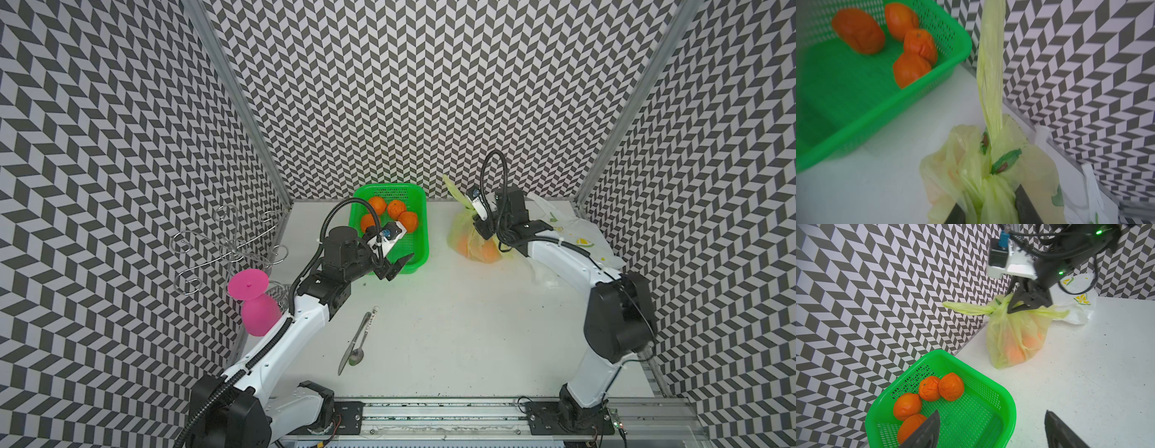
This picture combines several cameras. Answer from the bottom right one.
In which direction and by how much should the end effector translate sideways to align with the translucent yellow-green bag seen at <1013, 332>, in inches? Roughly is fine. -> right by 3
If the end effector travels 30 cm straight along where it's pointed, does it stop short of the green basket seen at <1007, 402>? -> nope
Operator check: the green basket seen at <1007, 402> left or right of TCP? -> right
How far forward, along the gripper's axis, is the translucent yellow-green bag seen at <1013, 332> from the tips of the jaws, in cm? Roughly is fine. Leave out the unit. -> 26
